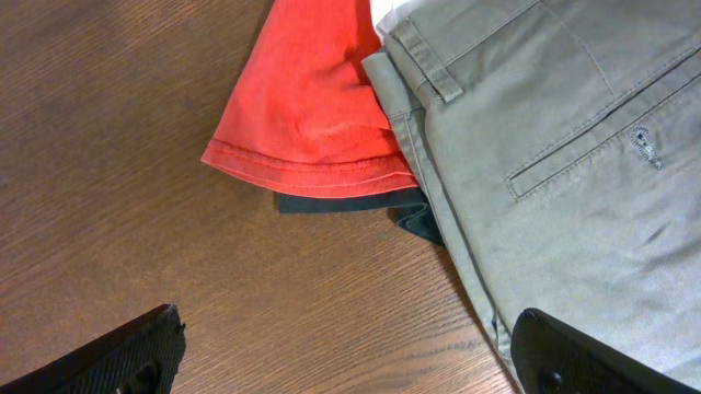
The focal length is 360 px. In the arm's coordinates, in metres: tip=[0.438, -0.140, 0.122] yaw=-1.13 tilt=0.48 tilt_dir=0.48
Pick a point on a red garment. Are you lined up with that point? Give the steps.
Red garment: pixel (302, 141)
Spot straight below the gripper: (352, 260)
Error right in the image ≈ -0.031 m
Error up in the image ≈ 0.073 m
Image right, in the arm's axes = (cos(yaw), sin(yaw)) = (cos(-1.13), sin(-1.13)) = (0.427, -0.904)
Image up, in the arm's axes = (-sin(yaw), cos(yaw)) = (0.904, 0.427)
Move = error right × image right + error up × image up = -0.031 × (0.427, -0.904) + 0.073 × (0.904, 0.427) = (0.053, 0.059) m
Goal = tip + move = (0.438, -0.140) + (0.053, 0.059) = (0.491, -0.081) m
Distance to move = √(0.053² + 0.059²) = 0.079 m
Lined up (within 0.02 m)? 0.079 ≥ 0.02, so no
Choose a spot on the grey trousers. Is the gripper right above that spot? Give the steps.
Grey trousers: pixel (539, 92)
Spot straight below the gripper: (352, 260)
Error right in the image ≈ 0.098 m
Error up in the image ≈ 0.094 m
Image right, in the arm's axes = (cos(yaw), sin(yaw)) = (cos(-1.13), sin(-1.13)) = (0.427, -0.904)
Image up, in the arm's axes = (-sin(yaw), cos(yaw)) = (0.904, 0.427)
Move = error right × image right + error up × image up = 0.098 × (0.427, -0.904) + 0.094 × (0.904, 0.427) = (0.127, -0.048) m
Goal = tip + move = (0.438, -0.140) + (0.127, -0.048) = (0.565, -0.188) m
Distance to move = √(0.127² + (-0.048)²) = 0.136 m
Lined up (within 0.02 m)? 0.136 ≥ 0.02, so no
